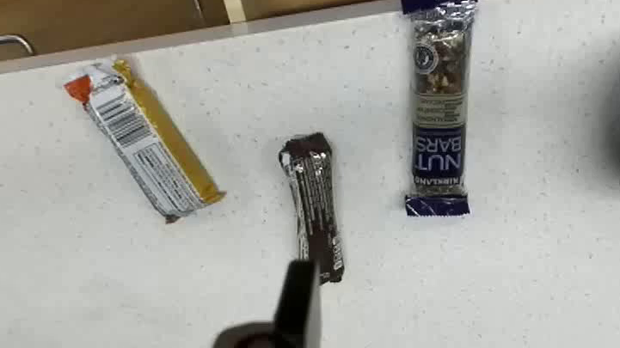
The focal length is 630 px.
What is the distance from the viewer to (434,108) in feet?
1.323

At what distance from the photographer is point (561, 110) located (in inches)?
16.17

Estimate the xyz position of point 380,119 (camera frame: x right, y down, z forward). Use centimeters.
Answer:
(4.9, -3.7, 43.4)

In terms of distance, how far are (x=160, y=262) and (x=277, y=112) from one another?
0.172m

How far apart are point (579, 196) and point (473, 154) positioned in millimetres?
86

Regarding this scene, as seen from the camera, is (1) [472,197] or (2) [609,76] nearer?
(2) [609,76]

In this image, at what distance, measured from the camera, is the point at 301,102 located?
17.16 inches

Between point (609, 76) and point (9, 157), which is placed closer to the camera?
point (609, 76)

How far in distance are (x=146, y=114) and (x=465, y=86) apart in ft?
0.693

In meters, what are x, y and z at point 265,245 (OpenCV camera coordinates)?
(-0.035, 0.057, 0.500)

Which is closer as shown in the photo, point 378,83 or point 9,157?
point 378,83

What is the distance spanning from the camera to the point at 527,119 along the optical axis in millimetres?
418

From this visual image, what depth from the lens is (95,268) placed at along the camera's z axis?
53.5 cm

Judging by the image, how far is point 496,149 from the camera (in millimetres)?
431

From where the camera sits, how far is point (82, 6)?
0.827 meters

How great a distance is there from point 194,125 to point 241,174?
0.048m

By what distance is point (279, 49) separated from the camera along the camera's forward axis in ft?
1.378

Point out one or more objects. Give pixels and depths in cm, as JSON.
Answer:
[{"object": "blue-ended nut bar", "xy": [439, 97], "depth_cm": 40.0}, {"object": "dark brown wrapped bar", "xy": [315, 204], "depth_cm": 44.1}]
